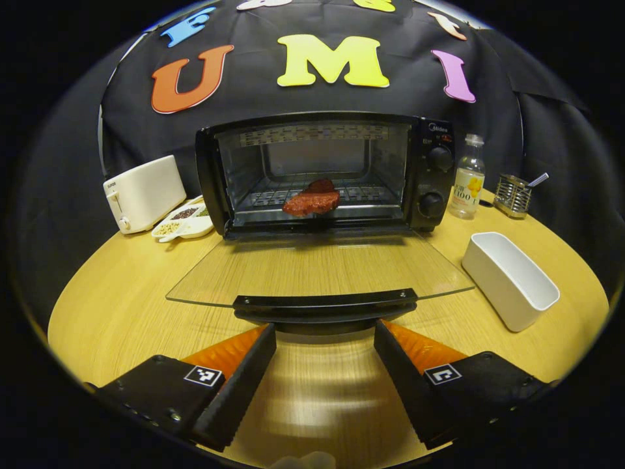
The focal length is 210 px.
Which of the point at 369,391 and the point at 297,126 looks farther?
the point at 297,126

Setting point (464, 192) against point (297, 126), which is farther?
point (464, 192)

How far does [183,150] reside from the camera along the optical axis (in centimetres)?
50.1

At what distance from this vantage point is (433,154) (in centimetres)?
20.0

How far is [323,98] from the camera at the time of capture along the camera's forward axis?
46.7cm

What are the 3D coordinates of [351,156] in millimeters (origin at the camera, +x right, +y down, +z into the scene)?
(81, -189, 409)

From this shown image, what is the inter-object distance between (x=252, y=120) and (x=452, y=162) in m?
0.246

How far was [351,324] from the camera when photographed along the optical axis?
13.4 centimetres

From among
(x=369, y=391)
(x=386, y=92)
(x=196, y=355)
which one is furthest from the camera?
(x=386, y=92)

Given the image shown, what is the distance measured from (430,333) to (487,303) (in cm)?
8.6

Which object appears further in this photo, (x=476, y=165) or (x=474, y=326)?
(x=476, y=165)

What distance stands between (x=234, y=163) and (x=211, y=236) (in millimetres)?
145

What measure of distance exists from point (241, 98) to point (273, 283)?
0.577 m

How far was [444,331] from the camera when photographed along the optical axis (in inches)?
5.48

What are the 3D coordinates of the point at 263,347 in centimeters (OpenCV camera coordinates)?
(-3.2, 7.9, 10.9)

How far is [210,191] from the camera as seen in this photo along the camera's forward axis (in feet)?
0.831

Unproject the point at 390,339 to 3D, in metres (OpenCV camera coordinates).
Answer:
(0.047, 0.072, 0.105)

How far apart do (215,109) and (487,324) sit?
0.760 metres

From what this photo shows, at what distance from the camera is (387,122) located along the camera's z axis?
0.196 m

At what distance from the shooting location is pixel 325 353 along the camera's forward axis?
0.465 ft

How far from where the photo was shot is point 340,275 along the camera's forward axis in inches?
8.93

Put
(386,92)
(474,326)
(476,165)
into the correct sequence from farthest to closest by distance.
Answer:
(386,92)
(476,165)
(474,326)

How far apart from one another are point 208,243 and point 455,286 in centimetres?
35.8
